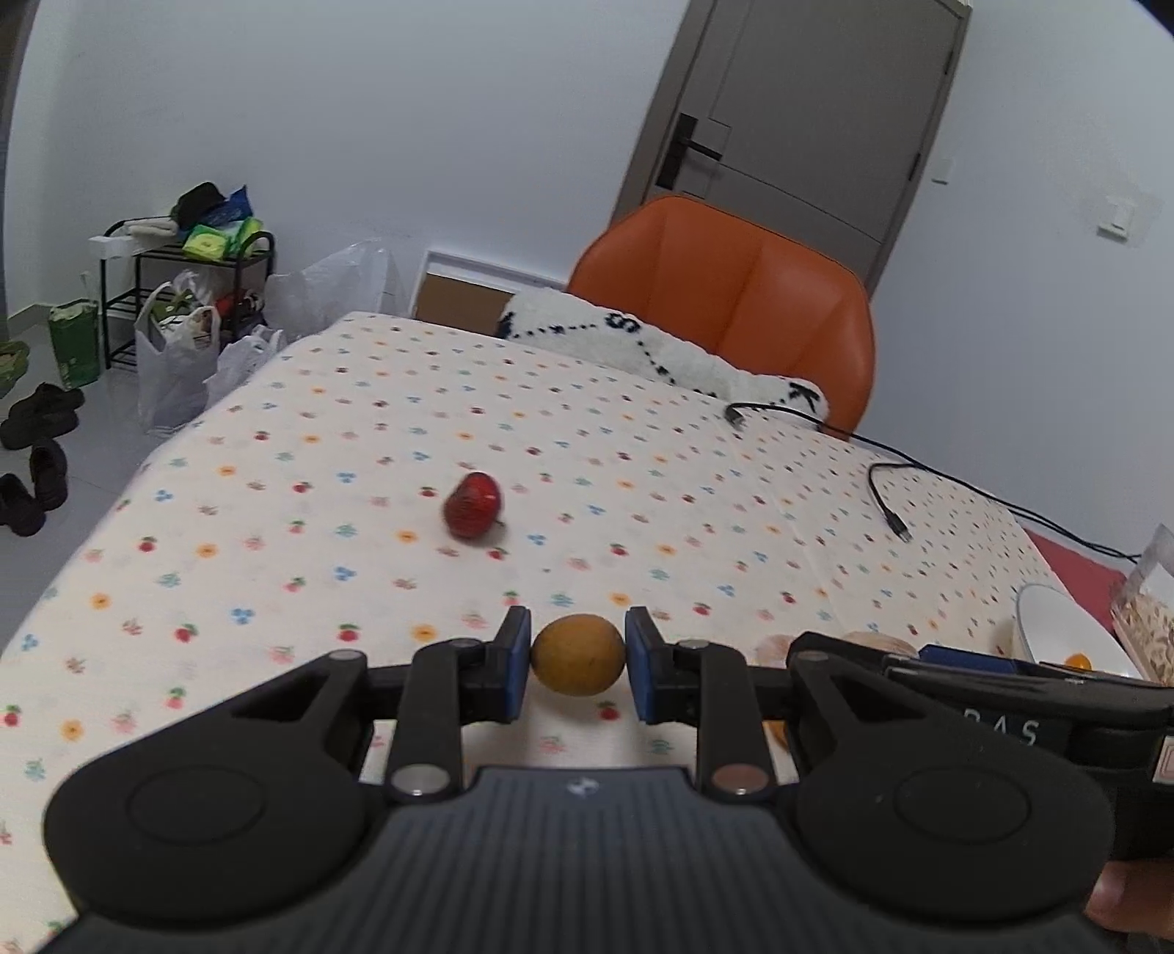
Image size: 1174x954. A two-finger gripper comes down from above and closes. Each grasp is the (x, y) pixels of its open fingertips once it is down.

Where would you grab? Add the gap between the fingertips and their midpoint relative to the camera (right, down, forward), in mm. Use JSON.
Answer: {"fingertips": [[415, 509], [522, 534]], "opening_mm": 44, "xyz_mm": [-46, 12, 217]}

